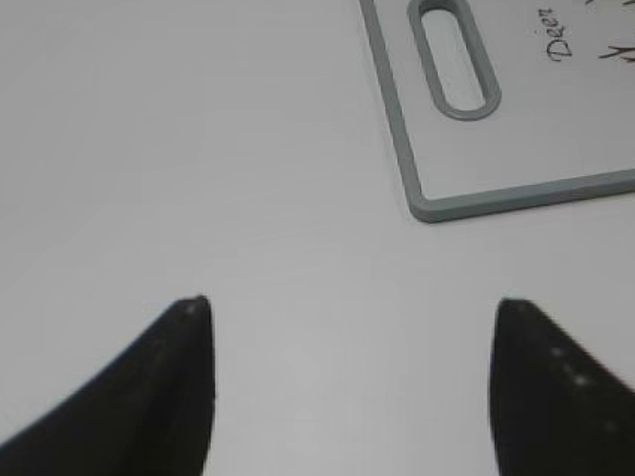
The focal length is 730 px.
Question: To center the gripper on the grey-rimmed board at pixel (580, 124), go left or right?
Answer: right

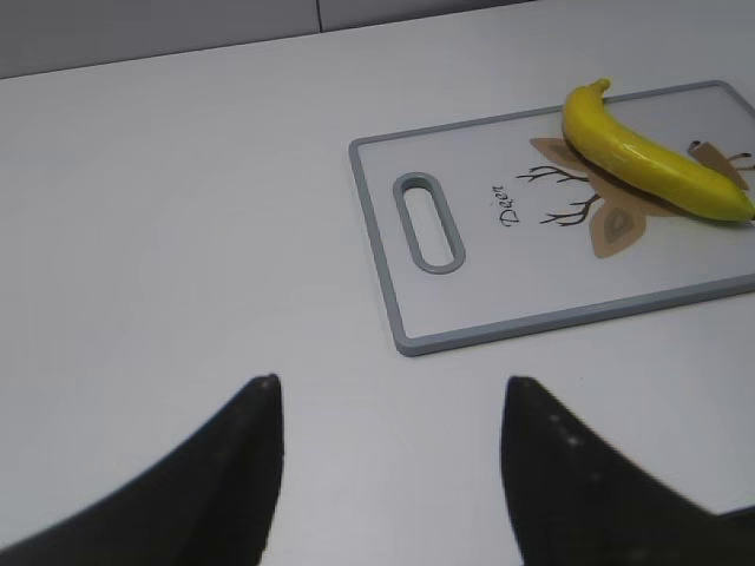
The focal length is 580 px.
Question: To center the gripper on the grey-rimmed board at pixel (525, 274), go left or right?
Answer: right

